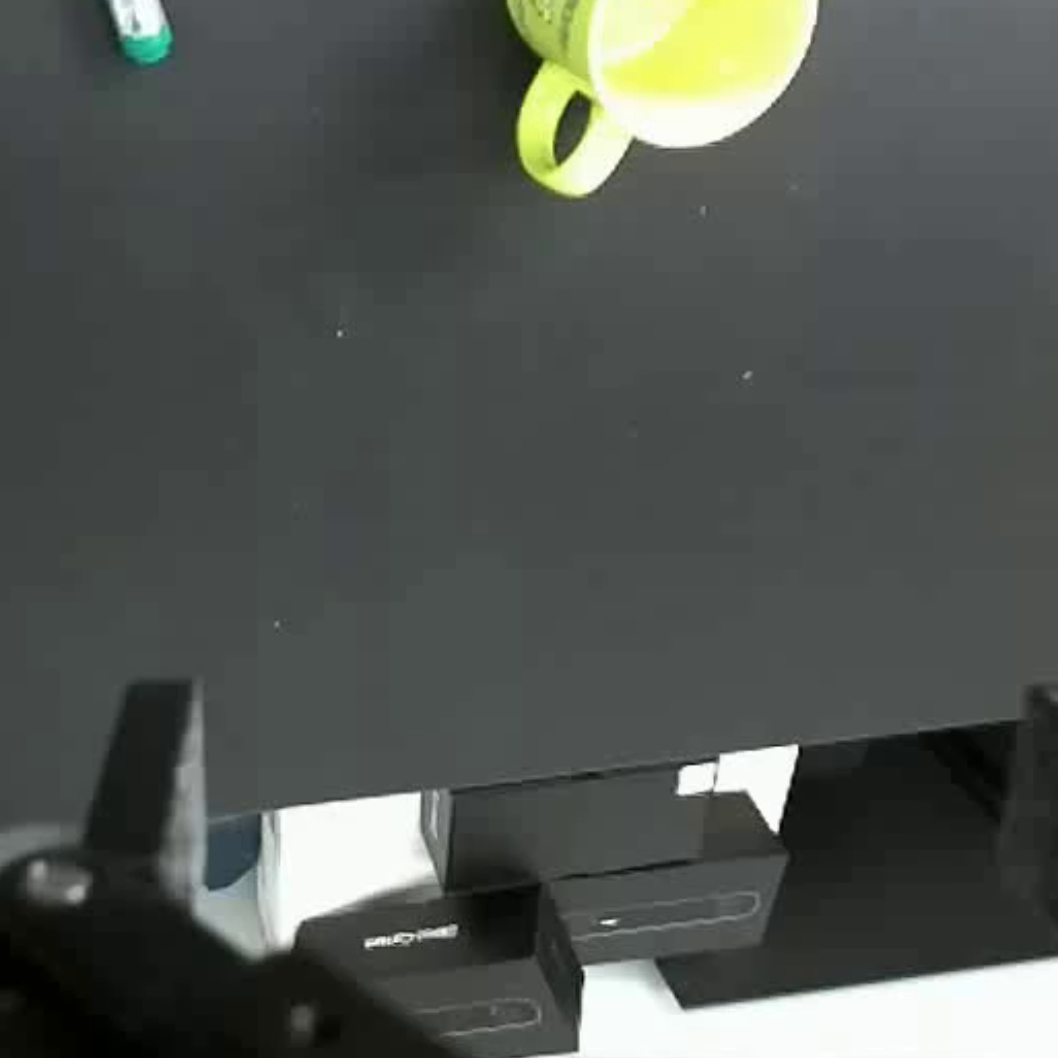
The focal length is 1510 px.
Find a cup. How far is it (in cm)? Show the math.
Position in the image: (712, 44)
Edges: (519, 30), (817, 5)
Span in the image = √((817 − 519)² + (30 − 5)²) = 299 px
True span ≈ 10.9 cm
Depth = focal length × true span / span in the image = 1510 × 10.9 / 299 = 55.0 cm
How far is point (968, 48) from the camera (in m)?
0.677
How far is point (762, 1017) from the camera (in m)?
1.192
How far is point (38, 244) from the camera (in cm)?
62.1
